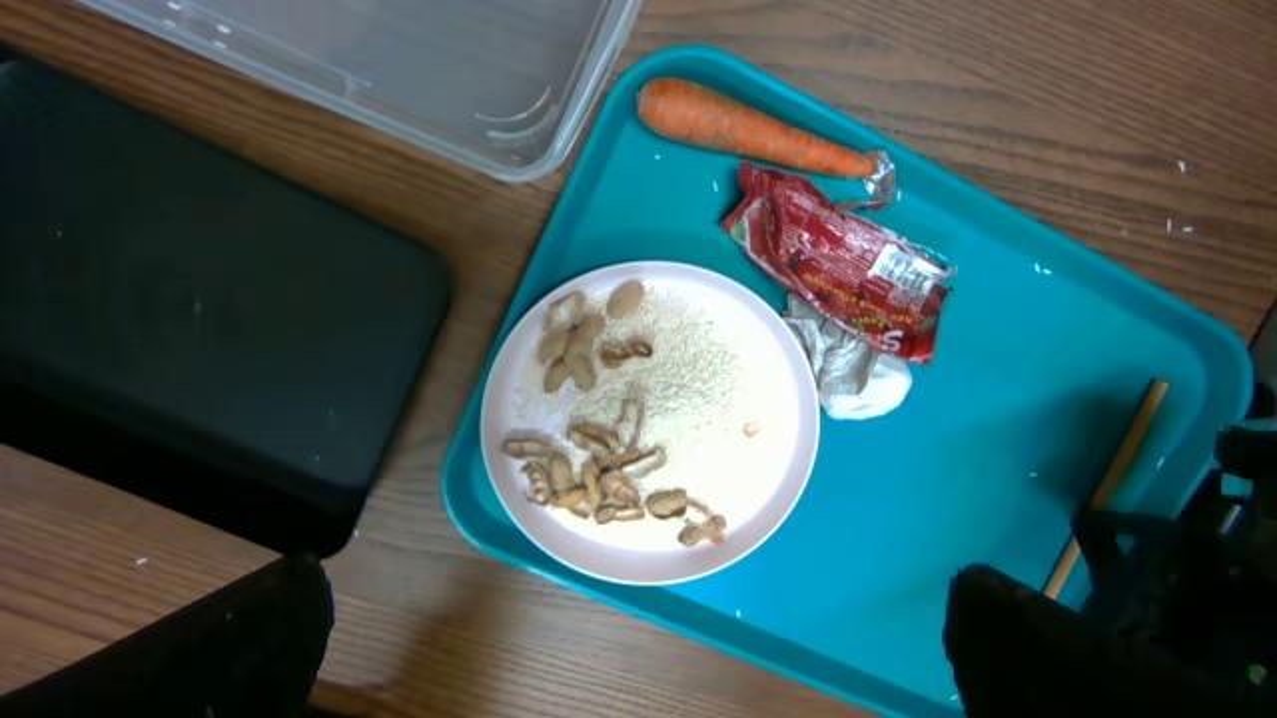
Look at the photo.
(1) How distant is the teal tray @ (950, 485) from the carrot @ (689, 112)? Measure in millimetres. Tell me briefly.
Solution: Around 270 millimeters.
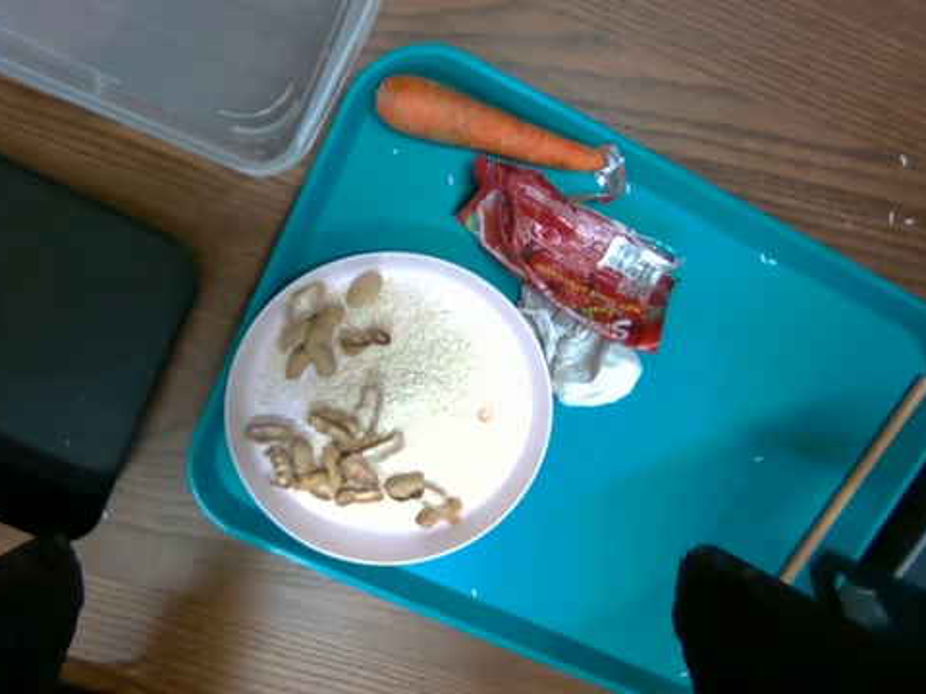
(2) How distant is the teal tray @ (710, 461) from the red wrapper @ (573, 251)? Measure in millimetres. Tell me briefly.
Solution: Around 168 millimeters.
